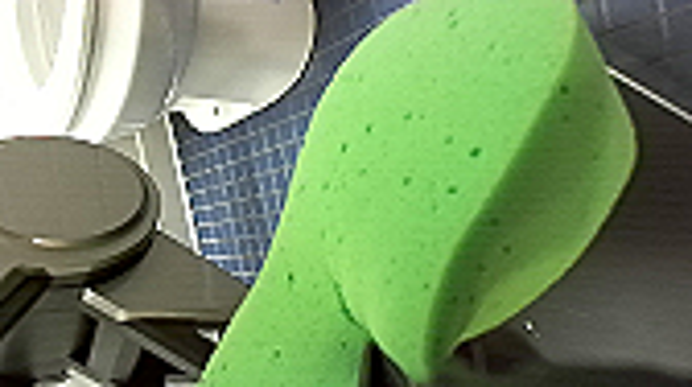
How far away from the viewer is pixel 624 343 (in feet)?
0.806

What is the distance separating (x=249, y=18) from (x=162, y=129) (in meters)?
0.657

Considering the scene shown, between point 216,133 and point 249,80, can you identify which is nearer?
point 249,80

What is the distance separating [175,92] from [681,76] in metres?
0.751

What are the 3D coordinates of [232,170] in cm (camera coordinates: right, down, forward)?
(-28.9, -7.2, 100.6)

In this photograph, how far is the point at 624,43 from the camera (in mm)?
454

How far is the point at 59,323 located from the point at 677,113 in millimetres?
414

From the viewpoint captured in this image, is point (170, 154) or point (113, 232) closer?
point (113, 232)

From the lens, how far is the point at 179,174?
1.171 meters

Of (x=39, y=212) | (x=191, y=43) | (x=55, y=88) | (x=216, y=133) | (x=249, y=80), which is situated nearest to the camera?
(x=39, y=212)

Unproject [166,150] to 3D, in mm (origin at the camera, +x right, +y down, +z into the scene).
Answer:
(-547, -150, 1159)

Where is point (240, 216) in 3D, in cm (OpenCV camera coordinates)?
(-26.8, 5.5, 101.2)

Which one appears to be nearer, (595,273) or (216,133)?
(595,273)

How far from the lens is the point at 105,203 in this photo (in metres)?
0.241

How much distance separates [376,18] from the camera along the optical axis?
2.152 ft

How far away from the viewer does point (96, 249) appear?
8.87 inches

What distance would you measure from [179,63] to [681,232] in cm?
65.2

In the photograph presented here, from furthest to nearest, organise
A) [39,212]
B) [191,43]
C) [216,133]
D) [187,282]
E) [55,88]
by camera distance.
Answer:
[216,133] > [191,43] > [55,88] > [187,282] > [39,212]

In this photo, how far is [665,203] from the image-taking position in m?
0.226

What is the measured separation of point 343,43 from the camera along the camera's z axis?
2.345 feet

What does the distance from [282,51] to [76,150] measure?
54.0 centimetres

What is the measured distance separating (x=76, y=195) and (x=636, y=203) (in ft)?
1.213

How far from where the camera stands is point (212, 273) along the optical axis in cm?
28.1
